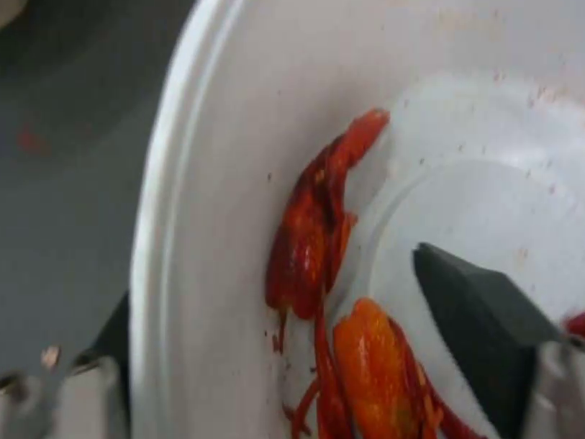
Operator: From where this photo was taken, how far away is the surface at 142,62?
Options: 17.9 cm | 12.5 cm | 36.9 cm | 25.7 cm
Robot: 17.9 cm
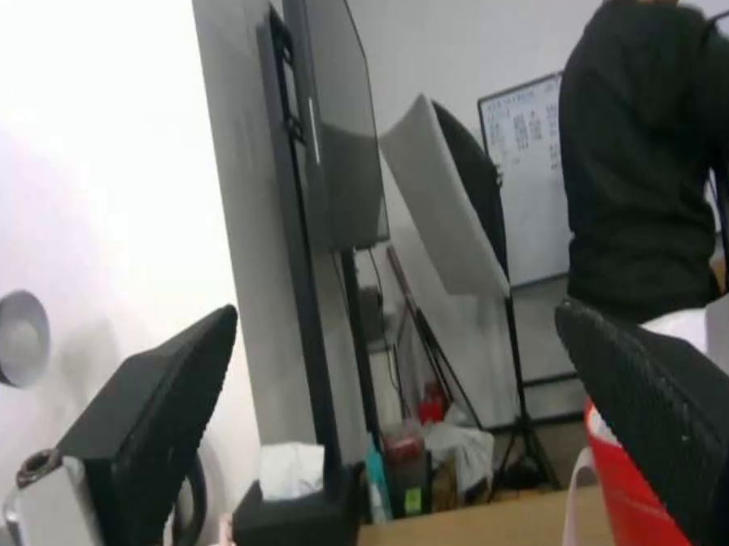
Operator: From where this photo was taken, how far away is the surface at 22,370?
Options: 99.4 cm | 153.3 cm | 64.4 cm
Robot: 64.4 cm
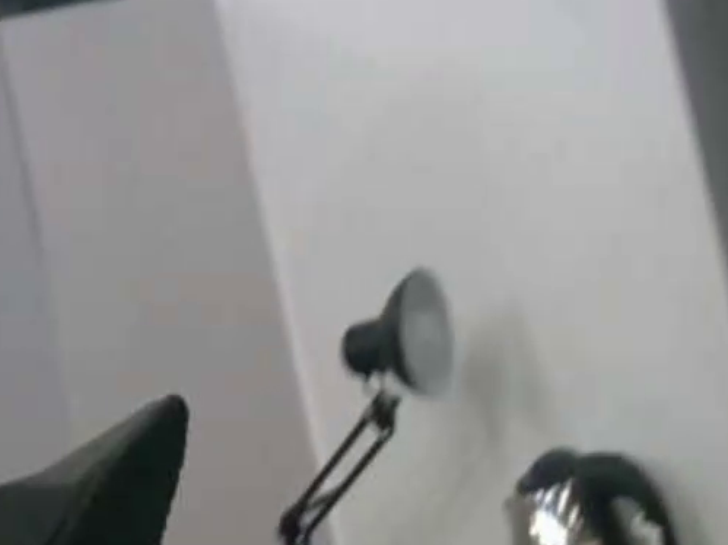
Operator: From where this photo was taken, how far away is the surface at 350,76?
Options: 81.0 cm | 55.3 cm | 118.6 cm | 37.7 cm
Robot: 118.6 cm
